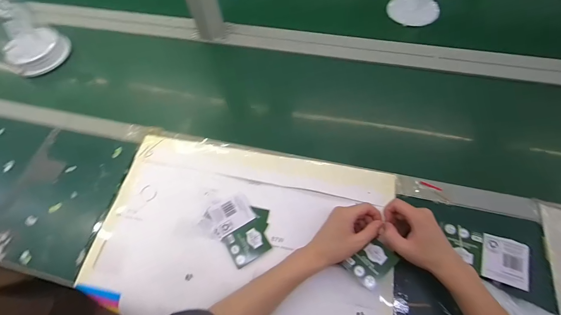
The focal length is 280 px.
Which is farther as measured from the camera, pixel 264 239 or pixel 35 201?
pixel 35 201

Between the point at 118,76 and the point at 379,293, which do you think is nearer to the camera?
the point at 379,293

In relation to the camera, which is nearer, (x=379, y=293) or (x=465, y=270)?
(x=465, y=270)

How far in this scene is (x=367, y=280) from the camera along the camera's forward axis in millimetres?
436

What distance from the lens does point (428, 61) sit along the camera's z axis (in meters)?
0.727

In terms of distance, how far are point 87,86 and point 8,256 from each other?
1.836 feet

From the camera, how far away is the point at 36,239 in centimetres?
55.1

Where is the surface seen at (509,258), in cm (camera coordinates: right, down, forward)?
(36.5, 16.1, 44.4)

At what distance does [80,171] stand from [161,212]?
0.230 meters

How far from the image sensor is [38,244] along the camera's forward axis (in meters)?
0.548

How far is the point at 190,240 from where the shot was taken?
51.5 cm

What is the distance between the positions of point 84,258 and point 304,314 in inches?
16.27

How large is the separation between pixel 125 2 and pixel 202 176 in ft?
3.439

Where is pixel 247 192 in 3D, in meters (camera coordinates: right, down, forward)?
(-0.064, 0.069, 0.544)

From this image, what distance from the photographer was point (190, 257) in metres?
0.500

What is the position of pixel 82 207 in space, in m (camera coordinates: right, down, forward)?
(-0.412, 0.105, 0.579)

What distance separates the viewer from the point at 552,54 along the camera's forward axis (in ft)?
2.404

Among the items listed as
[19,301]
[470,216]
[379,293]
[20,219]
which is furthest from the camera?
[19,301]

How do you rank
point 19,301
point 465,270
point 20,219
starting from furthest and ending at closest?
point 19,301
point 20,219
point 465,270

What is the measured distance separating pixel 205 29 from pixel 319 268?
0.654 metres

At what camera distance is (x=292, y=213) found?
1.729 ft

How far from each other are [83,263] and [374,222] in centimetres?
52.7

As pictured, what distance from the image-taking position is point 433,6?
0.738 meters
